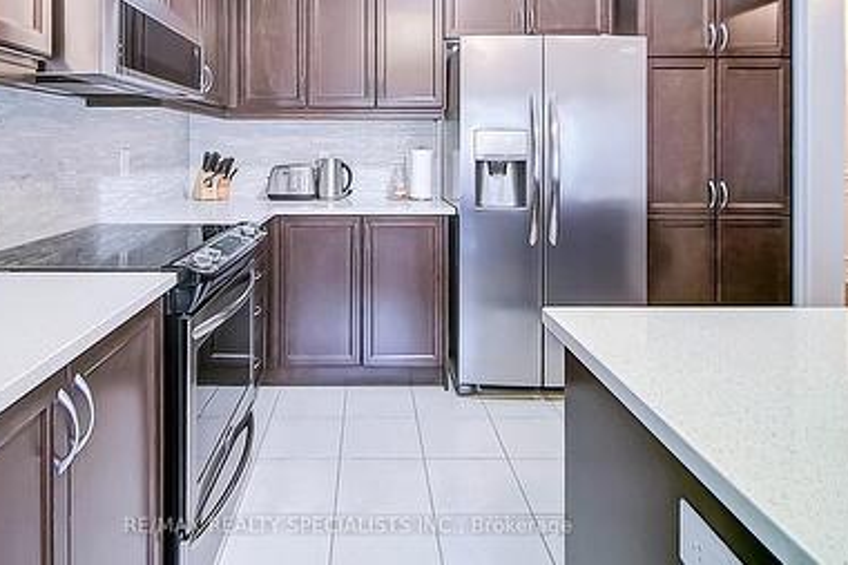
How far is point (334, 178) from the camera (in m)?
3.90
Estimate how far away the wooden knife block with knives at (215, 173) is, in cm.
387.1
